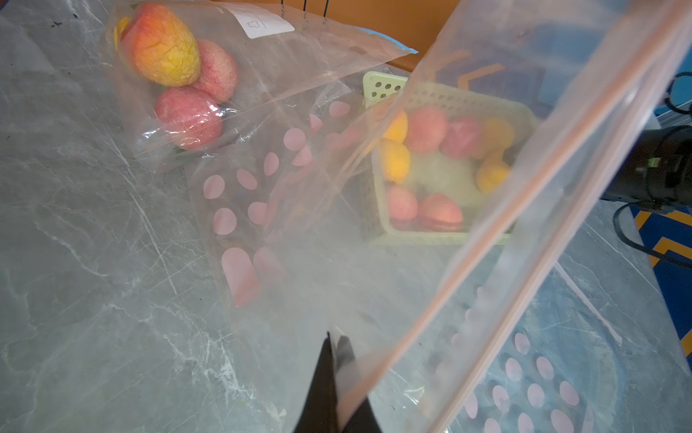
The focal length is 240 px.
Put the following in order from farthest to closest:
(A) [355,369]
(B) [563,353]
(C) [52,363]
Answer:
(B) [563,353], (C) [52,363], (A) [355,369]

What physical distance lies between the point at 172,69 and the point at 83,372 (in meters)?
0.268

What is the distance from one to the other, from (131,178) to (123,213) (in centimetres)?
3.9

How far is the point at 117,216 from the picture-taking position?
257 millimetres

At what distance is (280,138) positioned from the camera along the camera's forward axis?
339 millimetres

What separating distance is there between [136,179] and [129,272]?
97 mm

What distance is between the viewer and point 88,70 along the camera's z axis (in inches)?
11.72

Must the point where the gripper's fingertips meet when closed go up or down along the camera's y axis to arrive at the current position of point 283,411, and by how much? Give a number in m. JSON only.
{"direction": "down", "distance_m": 0.137}

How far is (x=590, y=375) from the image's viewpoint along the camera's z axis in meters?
0.360

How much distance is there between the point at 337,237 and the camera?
317 mm

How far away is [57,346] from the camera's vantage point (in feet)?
0.700

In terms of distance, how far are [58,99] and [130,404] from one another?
318mm

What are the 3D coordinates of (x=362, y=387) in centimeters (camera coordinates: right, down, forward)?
(0.7, 4.7, 7.0)

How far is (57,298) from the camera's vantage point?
223 mm

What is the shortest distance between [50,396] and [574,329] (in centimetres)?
63.6

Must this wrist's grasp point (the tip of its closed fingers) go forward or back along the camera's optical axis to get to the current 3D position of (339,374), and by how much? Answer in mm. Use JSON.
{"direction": "back", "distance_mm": 22}

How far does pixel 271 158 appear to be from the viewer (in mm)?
327

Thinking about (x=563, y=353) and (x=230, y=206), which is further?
(x=563, y=353)

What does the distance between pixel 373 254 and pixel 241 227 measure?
16.9 centimetres

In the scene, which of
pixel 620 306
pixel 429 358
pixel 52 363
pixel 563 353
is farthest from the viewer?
pixel 620 306

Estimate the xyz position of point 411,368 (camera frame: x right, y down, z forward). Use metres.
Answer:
(0.087, 0.176, 0.292)

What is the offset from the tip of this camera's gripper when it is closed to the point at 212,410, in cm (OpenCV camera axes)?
(-12.0, 12.5, 13.4)

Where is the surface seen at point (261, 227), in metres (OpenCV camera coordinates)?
(-0.094, 0.017, 0.296)

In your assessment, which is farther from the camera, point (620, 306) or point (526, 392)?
point (620, 306)

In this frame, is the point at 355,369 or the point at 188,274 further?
the point at 188,274

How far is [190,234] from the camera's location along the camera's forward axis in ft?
0.889

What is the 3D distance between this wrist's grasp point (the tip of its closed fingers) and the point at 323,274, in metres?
0.207
